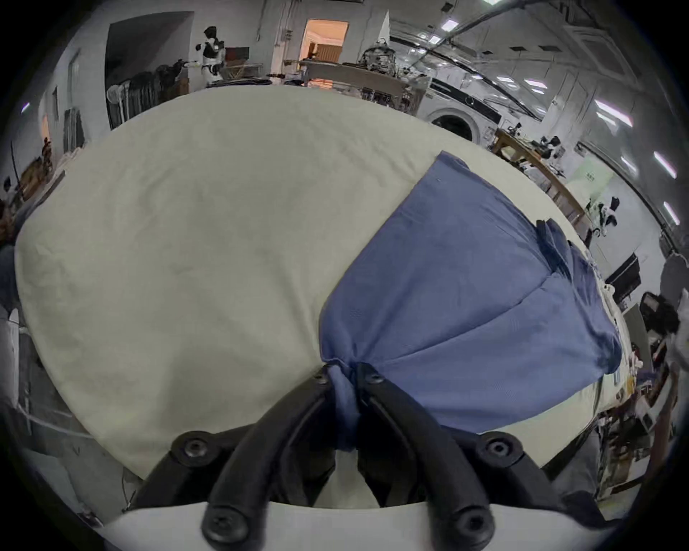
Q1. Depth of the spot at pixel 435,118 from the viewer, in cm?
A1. 105.9 cm

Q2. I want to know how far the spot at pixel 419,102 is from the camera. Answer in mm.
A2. 1001 mm

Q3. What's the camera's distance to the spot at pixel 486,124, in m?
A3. 0.956 m

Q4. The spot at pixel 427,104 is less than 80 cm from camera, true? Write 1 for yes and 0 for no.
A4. 0

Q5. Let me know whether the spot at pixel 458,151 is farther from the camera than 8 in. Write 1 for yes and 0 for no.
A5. 1

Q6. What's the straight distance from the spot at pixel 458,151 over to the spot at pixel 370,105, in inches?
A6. 15.6 in

